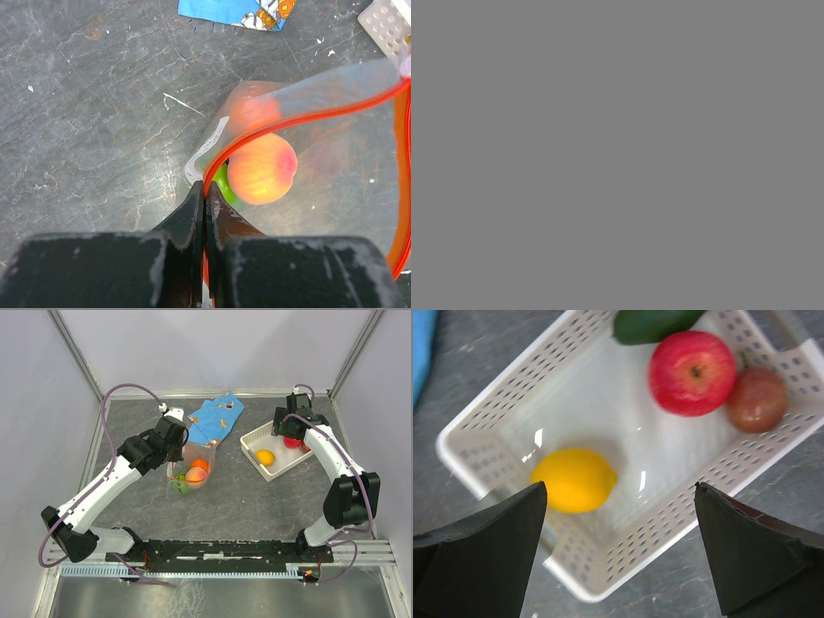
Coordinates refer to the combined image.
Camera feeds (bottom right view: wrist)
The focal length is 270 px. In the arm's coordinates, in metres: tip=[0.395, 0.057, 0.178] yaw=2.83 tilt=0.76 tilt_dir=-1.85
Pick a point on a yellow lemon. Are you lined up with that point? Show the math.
Yellow lemon: at (574, 480)
Going straight down, the gripper lands at: (625, 452)
Gap right in the picture ~ -0.046 m
Gap up in the picture ~ -0.020 m
Picture right, in the arm's axes = (cos(yaw), sin(yaw)) = (cos(2.83), sin(2.83)) = (-0.952, 0.307)
Picture up, in the arm's axes = (-sin(yaw), cos(yaw)) = (-0.307, -0.952)
Move = gap right * picture right + gap up * picture up = -0.046 * (-0.952, 0.307) + (-0.020) * (-0.307, -0.952) = (0.050, 0.005) m
Target = tip + move = (0.395, 0.057) + (0.050, 0.005) = (0.445, 0.062) m
Length of the move = sqrt(0.050**2 + 0.005**2) = 0.050 m
Lined up (within 0.02 m)? 0.050 >= 0.02, so no
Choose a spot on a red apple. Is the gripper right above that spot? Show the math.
Red apple: at (692, 373)
Going straight down, the gripper lands at: (625, 452)
Gap right in the picture ~ 0.058 m
Gap up in the picture ~ 0.077 m
Picture right, in the arm's axes = (cos(yaw), sin(yaw)) = (cos(2.83), sin(2.83)) = (-0.952, 0.307)
Picture up, in the arm's axes = (-sin(yaw), cos(yaw)) = (-0.307, -0.952)
Move = gap right * picture right + gap up * picture up = 0.058 * (-0.952, 0.307) + 0.077 * (-0.307, -0.952) = (-0.079, -0.055) m
Target = tip + move = (0.395, 0.057) + (-0.079, -0.055) = (0.316, 0.002) m
Length of the move = sqrt((-0.079)**2 + (-0.055)**2) = 0.096 m
Lined up (within 0.02 m)? 0.096 >= 0.02, so no
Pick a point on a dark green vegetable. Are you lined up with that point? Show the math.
Dark green vegetable: at (658, 313)
Going straight down, the gripper lands at: (625, 452)
Gap right in the picture ~ 0.031 m
Gap up in the picture ~ 0.131 m
Picture right, in the arm's axes = (cos(yaw), sin(yaw)) = (cos(2.83), sin(2.83)) = (-0.952, 0.307)
Picture up, in the arm's axes = (-sin(yaw), cos(yaw)) = (-0.307, -0.952)
Move = gap right * picture right + gap up * picture up = 0.031 * (-0.952, 0.307) + 0.131 * (-0.307, -0.952) = (-0.070, -0.115) m
Target = tip + move = (0.395, 0.057) + (-0.070, -0.115) = (0.325, -0.058) m
Length of the move = sqrt((-0.070)**2 + (-0.115)**2) = 0.135 m
Lined up (within 0.02 m)? 0.135 >= 0.02, so no
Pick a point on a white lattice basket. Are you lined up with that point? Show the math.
White lattice basket: at (609, 564)
Going straight down, the gripper lands at: (625, 452)
Gap right in the picture ~ -0.014 m
Gap up in the picture ~ -0.114 m
Picture right, in the arm's axes = (cos(yaw), sin(yaw)) = (cos(2.83), sin(2.83)) = (-0.952, 0.307)
Picture up, in the arm's axes = (-sin(yaw), cos(yaw)) = (-0.307, -0.952)
Move = gap right * picture right + gap up * picture up = -0.014 * (-0.952, 0.307) + (-0.114) * (-0.307, -0.952) = (0.048, 0.104) m
Target = tip + move = (0.395, 0.057) + (0.048, 0.104) = (0.443, 0.161) m
Length of the move = sqrt(0.048**2 + 0.104**2) = 0.115 m
Lined up (within 0.02 m)? 0.115 >= 0.02, so no
